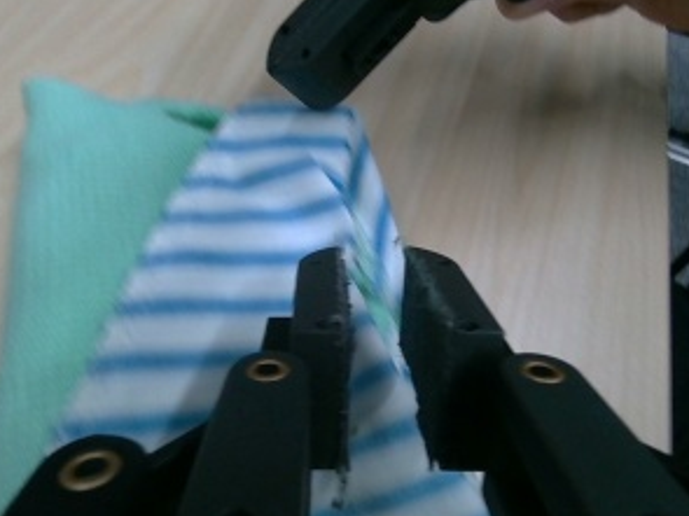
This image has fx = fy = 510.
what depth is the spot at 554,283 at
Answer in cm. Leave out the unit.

19.9

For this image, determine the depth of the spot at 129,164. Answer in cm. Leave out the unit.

18.4

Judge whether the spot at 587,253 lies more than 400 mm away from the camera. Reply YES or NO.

NO

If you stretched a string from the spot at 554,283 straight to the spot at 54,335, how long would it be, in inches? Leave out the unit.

7.0

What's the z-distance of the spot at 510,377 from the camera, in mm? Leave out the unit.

70

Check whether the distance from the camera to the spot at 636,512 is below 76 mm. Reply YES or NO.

YES

